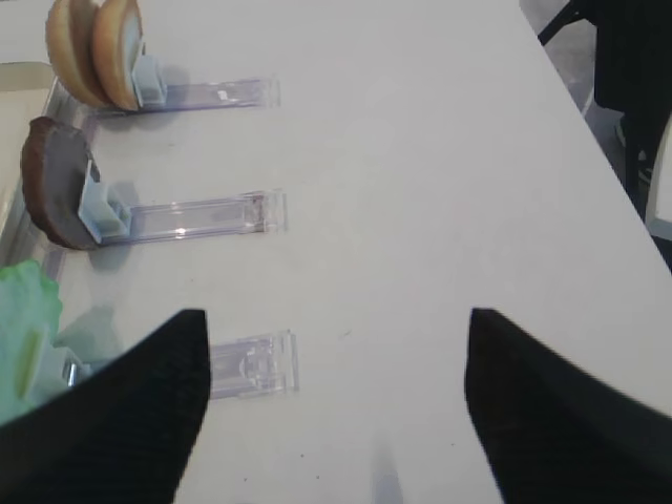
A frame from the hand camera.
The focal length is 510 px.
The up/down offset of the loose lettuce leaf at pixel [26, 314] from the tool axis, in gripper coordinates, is 3.0 inches down.
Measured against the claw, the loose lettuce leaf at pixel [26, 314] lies left.
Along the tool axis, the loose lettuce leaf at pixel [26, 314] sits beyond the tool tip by 5.6 inches.
